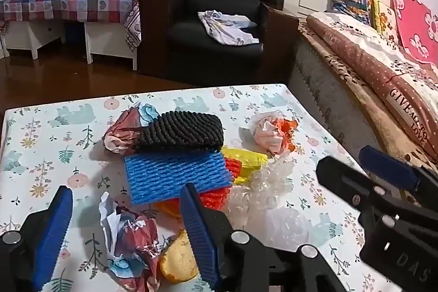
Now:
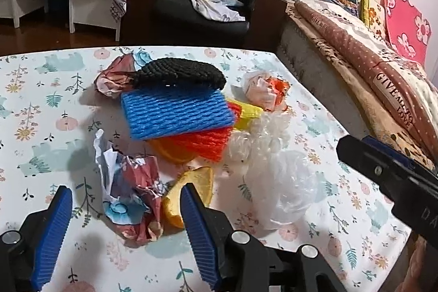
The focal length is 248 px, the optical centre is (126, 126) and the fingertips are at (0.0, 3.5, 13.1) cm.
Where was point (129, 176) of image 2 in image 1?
[130, 238]
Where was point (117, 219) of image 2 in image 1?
[120, 273]
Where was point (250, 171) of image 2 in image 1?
[249, 224]
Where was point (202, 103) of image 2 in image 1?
[200, 166]
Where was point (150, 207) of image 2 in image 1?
[148, 265]
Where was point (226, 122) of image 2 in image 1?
[222, 184]
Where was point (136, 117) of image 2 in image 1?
[136, 184]
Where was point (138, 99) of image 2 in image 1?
[139, 163]
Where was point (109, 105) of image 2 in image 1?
[117, 160]
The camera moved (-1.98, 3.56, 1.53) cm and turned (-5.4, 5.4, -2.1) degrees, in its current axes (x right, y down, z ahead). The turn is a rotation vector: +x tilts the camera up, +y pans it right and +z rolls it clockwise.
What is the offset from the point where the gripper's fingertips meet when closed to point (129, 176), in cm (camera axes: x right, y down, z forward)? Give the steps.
In image 1: (130, 238)
Lens distortion: too large to triangulate
Depth ~ 17.5 cm
Right of the camera = (x - centre x) * depth / focal length = (129 - 126) * 17.5 / 248 = 0.2 cm
Down from the camera = (y - centre y) * depth / focal length = (176 - 126) * 17.5 / 248 = 3.5 cm
From the fingertips = (right, down, depth) - fingertips = (0.2, 3.5, 17.5) - (0.0, 3.5, 13.1) = (0.2, 0.0, 4.4) cm
Between the fingers? no
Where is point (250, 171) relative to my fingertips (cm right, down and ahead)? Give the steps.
In image 1: (249, 224)
Lens distortion: too large to triangulate
Depth ~ 19.0 cm
Right of the camera ~ 10.6 cm
Down from the camera ~ 3.9 cm
From the fingertips = (right, down, depth) - fingertips = (10.6, 3.9, 19.0) - (0.0, 3.5, 13.1) = (10.6, 0.4, 5.9) cm
Between the fingers? no
